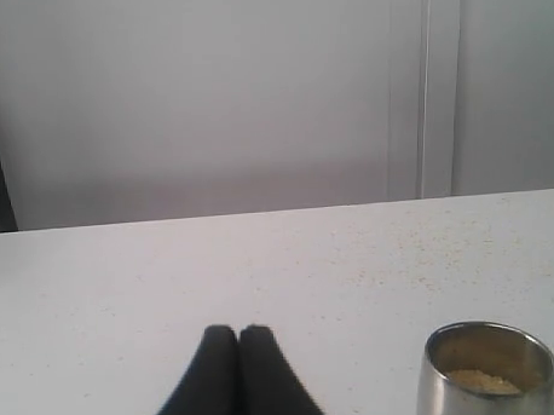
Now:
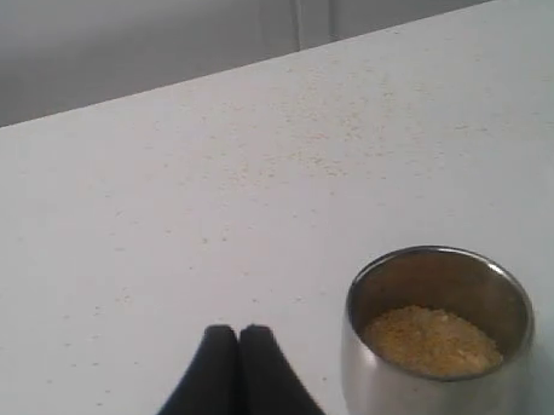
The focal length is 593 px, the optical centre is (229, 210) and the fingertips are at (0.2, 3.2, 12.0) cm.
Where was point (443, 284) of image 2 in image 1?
[499, 356]
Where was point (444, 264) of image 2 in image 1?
[498, 338]
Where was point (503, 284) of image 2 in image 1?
[536, 350]
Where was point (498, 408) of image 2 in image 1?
out of view
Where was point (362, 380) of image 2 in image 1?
[435, 410]
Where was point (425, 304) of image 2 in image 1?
[487, 371]
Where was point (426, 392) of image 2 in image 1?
[472, 403]
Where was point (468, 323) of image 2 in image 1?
[516, 389]
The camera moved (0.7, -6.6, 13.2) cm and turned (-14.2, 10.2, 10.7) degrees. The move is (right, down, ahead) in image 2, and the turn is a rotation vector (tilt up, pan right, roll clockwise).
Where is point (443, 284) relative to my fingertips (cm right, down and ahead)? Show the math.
Same point in image 1: (499, 356)
Lens distortion: small
Corrected for the turn = (499, 356) rotated by (14.2, -10.2, -10.7) degrees = (383, 164)
Disparity in y = 164 - 284 = -120 px
Pixels from centre = 164 - 210 = -46 px
Depth = (focal length · move down - pixels from centre · move ahead) / disparity = (593 · (-6.6) - (-46) · 13.2) / (-120) = (-3913.8 - (-607.2)) / (-120) = -3306.6 / (-120) = 27.6 cm
Right of the camera = (x - centre x) · depth / focal length = (443 - 229) · 27.6 / 593 = 10.0 cm
Down from the camera = (y - centre y) · depth / focal length = (284 - 210) · 27.6 / 593 = 3.4 cm
From the fingertips = (right, down, depth) - fingertips = (10.0, 3.4, 27.6) - (0.2, 3.2, 12.0) = (9.8, 0.2, 15.6) cm
Between the fingers? no
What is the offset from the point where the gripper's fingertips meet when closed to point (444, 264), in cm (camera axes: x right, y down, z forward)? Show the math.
Same point in image 1: (498, 338)
Lens distortion: small
Corrected for the turn = (498, 338) rotated by (14.2, -10.2, -10.7) degrees = (381, 148)
Disparity in y = 148 - 264 = -116 px
Pixels from centre = 148 - 210 = -62 px
Depth = (focal length · move down - pixels from centre · move ahead) / disparity = (593 · (-6.6) - (-62) · 13.2) / (-116) = (-3913.8 - (-818.4)) / (-116) = -3095.4 / (-116) = 26.7 cm
Right of the camera = (x - centre x) · depth / focal length = (444 - 229) · 26.7 / 593 = 9.7 cm
Down from the camera = (y - centre y) · depth / focal length = (264 - 210) · 26.7 / 593 = 2.4 cm
From the fingertips = (right, down, depth) - fingertips = (9.7, 2.4, 26.7) - (0.2, 3.2, 12.0) = (9.5, -0.8, 14.7) cm
Between the fingers? no
